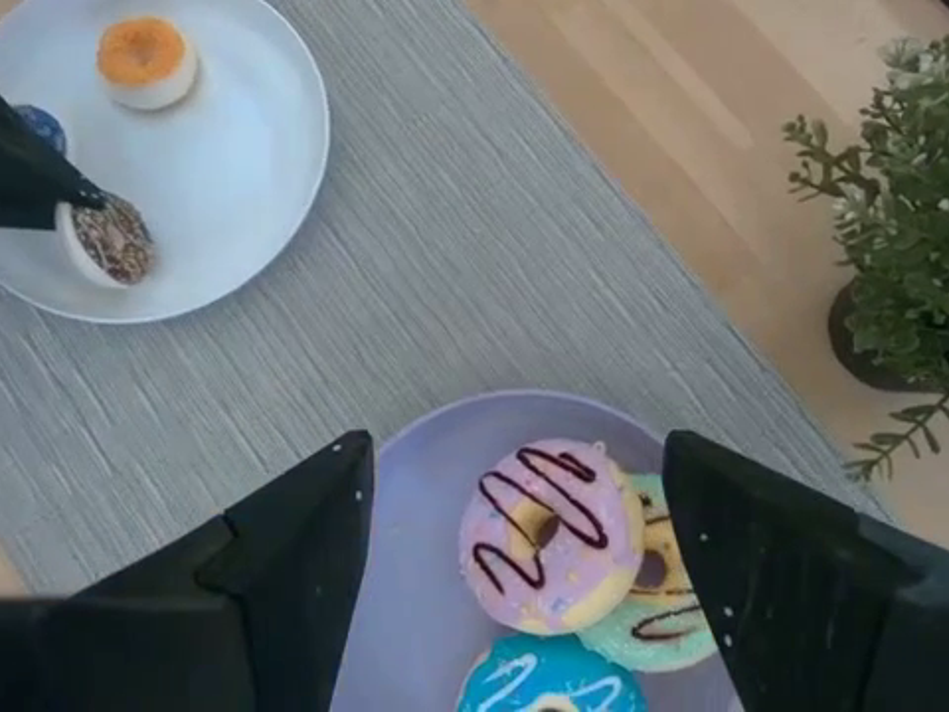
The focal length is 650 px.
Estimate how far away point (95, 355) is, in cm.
33.1
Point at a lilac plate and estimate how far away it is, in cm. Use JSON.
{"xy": [406, 495], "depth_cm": 31.5}
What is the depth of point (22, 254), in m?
0.319
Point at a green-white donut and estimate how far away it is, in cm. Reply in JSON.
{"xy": [649, 604], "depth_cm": 26.2}
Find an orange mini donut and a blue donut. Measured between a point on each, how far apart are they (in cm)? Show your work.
Orange mini donut: pixel (147, 58), depth ≈ 33.4 cm
Blue donut: pixel (540, 683), depth ≈ 27.4 cm
Difference in the image plane ≈ 35.7 cm
Depth difference = 33.4 − 27.4 = 6.0 cm
Total distance = √(difference in the image plane² + depth difference²) = √(35.7² + 6.0²) = 36.2 cm
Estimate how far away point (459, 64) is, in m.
0.366
